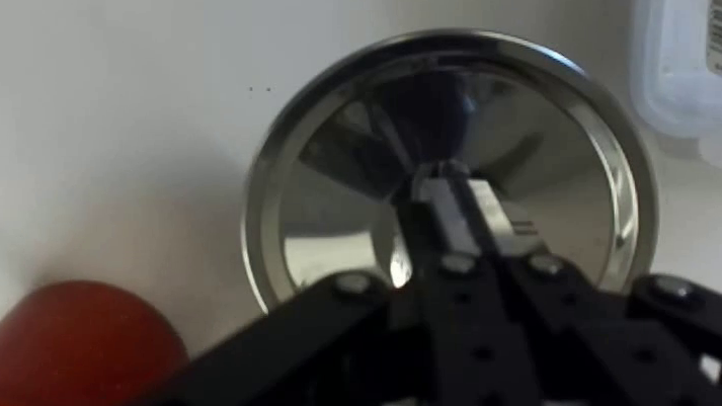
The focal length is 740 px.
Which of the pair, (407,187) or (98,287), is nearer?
(407,187)

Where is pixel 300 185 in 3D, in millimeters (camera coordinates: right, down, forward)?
(-15, -4, 183)

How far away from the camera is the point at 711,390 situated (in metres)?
0.10

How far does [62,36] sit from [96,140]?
3.8 cm

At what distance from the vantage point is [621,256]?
190 mm

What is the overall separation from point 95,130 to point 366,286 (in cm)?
17.4

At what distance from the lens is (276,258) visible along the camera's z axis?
0.624 ft

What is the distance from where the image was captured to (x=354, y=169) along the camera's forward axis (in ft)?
0.60

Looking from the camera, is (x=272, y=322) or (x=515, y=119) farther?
(x=515, y=119)

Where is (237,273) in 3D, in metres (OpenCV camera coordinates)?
(-0.047, 0.027, 0.281)

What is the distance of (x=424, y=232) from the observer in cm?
15.4

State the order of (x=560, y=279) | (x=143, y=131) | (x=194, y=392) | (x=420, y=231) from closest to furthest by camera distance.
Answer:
(x=194, y=392) < (x=560, y=279) < (x=420, y=231) < (x=143, y=131)

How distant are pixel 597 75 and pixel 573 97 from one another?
2.98 inches

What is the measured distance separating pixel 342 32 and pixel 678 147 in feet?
0.38

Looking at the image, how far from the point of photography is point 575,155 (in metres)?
0.18

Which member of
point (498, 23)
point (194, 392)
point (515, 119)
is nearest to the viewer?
point (194, 392)

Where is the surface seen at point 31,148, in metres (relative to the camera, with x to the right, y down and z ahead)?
(-0.121, -0.020, 0.265)

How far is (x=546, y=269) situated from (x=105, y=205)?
0.627ft

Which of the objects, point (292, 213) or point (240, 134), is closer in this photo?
point (292, 213)

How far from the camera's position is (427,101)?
175 mm

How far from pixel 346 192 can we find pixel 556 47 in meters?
0.10

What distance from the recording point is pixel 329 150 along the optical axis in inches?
7.08

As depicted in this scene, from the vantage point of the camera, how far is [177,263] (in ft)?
0.92
